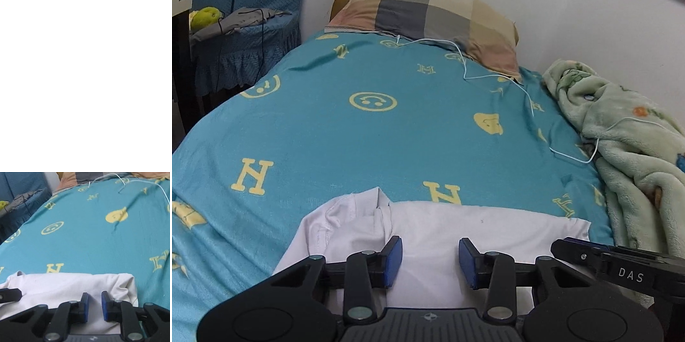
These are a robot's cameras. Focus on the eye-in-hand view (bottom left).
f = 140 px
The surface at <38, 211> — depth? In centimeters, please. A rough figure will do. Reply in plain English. The camera is separated from the surface at <38, 211> by 58 centimeters.
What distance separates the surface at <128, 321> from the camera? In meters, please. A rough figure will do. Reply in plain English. The camera is separated from the surface at <128, 321> by 0.07 meters.
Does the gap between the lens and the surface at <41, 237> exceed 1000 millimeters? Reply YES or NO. NO.
